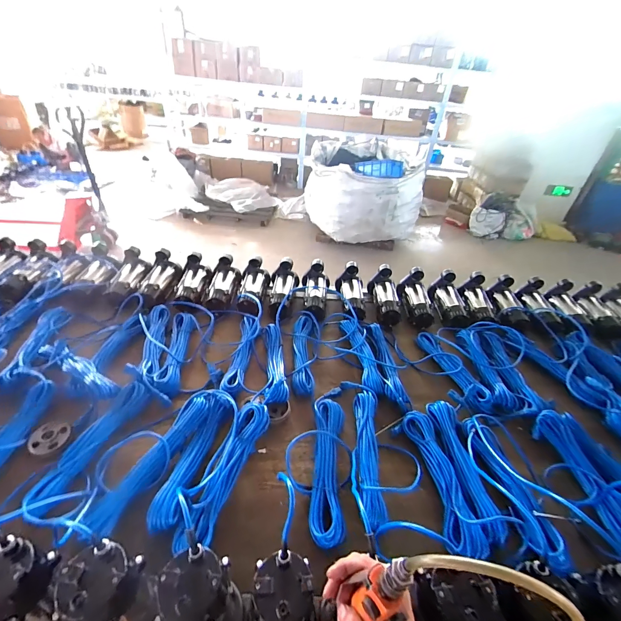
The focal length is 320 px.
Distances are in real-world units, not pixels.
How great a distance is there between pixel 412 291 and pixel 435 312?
0.141 meters

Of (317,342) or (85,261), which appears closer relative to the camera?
(317,342)

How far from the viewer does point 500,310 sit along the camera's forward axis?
1398 mm

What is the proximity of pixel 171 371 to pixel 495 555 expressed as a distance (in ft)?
3.106

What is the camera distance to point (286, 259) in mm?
1357

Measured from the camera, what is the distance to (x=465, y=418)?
975 mm

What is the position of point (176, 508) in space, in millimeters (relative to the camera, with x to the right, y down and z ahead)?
(-292, 431, 689)

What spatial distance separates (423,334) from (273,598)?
3.290 feet

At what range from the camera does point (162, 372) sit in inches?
38.05

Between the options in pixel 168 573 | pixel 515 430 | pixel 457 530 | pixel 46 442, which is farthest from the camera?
pixel 515 430

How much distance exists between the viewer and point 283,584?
1.474 feet

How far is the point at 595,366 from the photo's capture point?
1.255m

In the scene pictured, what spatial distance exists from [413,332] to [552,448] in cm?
58.0

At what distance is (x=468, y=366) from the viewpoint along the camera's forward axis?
3.735 ft

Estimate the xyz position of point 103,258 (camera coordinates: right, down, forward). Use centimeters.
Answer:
(-89.0, -22.5, 136.0)

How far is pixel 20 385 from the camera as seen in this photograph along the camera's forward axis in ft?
3.047

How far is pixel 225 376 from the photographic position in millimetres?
1001

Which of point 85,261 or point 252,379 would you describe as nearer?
point 252,379

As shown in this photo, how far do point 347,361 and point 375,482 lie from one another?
439 millimetres

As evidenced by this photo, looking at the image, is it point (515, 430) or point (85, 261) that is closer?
point (515, 430)

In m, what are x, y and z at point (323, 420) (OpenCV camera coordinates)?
(0.037, 0.311, 0.896)

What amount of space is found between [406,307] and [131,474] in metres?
1.179

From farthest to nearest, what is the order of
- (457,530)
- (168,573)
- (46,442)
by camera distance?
(46,442)
(457,530)
(168,573)
